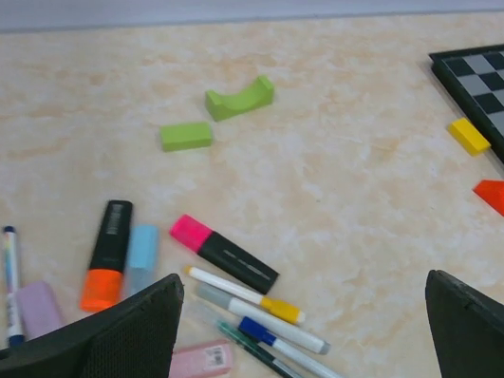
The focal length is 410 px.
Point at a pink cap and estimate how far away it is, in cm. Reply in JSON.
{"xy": [190, 232], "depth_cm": 36.9}
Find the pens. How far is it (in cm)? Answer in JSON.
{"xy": [224, 254], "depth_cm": 36.5}
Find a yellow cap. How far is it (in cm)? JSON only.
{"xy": [282, 309], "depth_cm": 35.4}
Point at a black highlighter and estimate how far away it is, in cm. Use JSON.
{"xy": [113, 232], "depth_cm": 35.7}
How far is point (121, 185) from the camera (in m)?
0.40
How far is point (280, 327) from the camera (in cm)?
34.7
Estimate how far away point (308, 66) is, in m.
0.54
